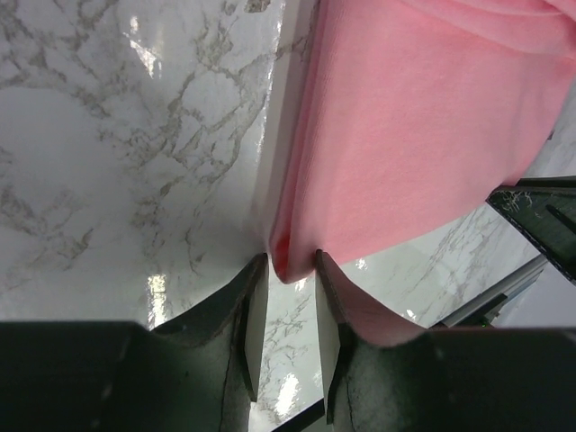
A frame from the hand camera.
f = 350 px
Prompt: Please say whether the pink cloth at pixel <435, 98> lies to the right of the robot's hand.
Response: Yes.

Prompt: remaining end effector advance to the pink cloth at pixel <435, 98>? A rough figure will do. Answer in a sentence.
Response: The gripper's remaining advance to be level with the pink cloth at pixel <435, 98> is 0.06 m.

